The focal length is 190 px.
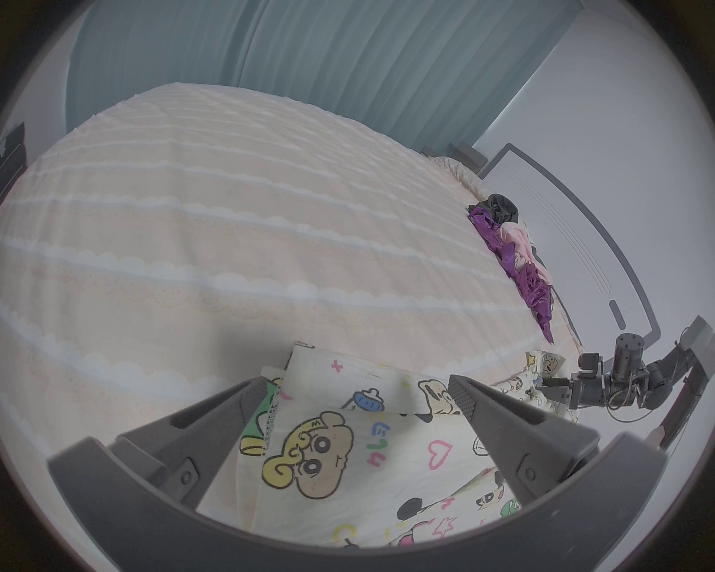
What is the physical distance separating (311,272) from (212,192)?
5.71 inches

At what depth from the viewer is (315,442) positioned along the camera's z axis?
0.085 m

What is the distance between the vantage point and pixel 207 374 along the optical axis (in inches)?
3.58

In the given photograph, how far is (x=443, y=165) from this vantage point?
1005mm

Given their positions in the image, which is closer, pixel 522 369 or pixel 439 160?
pixel 522 369

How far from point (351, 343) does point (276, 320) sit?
5.8cm

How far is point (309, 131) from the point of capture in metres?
0.400

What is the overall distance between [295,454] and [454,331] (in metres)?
0.194

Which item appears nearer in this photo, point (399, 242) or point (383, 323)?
point (383, 323)

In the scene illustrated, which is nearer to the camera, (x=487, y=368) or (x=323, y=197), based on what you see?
(x=487, y=368)

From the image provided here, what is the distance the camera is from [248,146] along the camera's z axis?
24.6 cm

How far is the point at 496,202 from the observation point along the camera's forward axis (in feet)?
1.931

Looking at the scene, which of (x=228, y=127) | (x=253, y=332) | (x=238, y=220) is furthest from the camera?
(x=228, y=127)

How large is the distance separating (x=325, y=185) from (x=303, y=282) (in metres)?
0.182

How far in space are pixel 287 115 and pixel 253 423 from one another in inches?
26.98

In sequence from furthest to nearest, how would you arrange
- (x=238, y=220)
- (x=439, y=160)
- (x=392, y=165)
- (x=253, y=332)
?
(x=439, y=160), (x=392, y=165), (x=238, y=220), (x=253, y=332)

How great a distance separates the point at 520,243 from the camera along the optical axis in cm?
48.0

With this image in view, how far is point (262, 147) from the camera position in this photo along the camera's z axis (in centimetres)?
26.0

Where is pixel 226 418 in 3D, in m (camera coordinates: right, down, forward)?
(-0.050, 0.051, 0.056)

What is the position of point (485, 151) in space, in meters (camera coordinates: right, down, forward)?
(1.015, -1.064, 1.147)

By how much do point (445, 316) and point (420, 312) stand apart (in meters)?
0.039

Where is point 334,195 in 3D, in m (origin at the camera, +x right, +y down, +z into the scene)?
(-0.032, -0.130, 0.261)

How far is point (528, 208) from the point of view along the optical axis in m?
0.907
